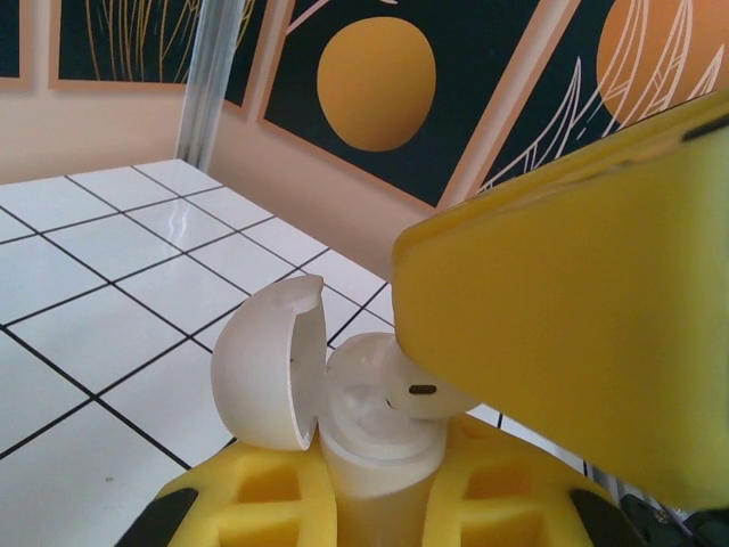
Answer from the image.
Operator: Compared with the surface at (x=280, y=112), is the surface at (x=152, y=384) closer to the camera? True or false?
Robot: true
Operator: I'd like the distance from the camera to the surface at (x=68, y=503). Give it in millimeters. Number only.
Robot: 270
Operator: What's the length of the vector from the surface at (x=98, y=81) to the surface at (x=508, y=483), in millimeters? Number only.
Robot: 664
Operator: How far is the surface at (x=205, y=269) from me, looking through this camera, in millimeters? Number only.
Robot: 512
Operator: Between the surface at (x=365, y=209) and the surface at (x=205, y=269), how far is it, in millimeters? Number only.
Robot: 277
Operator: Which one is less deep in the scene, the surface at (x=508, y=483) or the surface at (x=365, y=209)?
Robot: surface at (x=508, y=483)
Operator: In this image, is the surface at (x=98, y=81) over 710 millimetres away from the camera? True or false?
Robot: false
